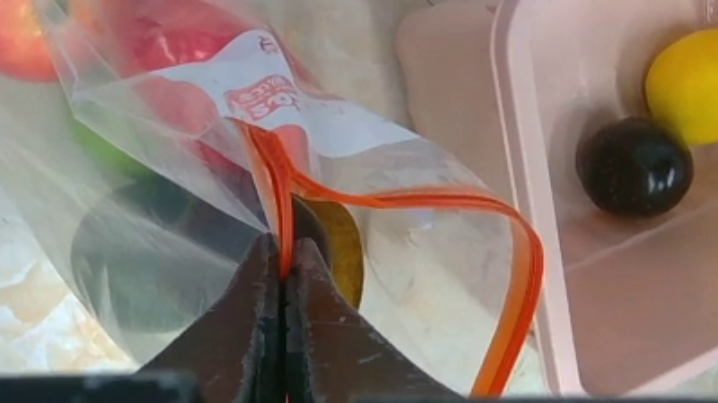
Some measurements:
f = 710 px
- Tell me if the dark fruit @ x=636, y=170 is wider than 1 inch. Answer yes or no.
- yes
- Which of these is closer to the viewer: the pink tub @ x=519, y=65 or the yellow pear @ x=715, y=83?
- the pink tub
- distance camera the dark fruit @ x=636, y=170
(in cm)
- ~42.5 centimetres
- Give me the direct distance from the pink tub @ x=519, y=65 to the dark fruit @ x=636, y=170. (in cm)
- ~20.1 centimetres
